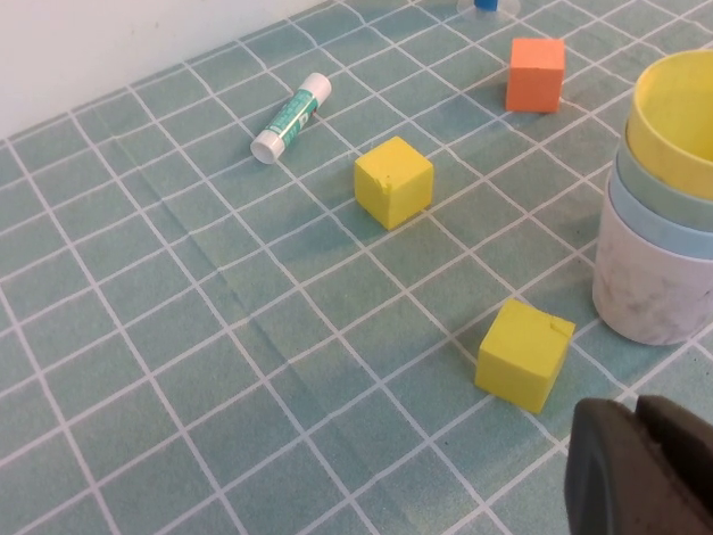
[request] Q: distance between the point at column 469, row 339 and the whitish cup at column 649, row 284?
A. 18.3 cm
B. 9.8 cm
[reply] B
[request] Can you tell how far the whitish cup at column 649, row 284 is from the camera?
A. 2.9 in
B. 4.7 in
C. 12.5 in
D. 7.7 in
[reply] C
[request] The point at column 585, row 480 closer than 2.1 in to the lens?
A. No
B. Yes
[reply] A
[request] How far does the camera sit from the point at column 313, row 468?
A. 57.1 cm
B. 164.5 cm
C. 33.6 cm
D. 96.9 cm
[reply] C
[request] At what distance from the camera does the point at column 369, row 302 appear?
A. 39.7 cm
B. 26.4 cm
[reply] A
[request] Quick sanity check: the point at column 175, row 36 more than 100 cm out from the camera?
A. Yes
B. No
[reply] B
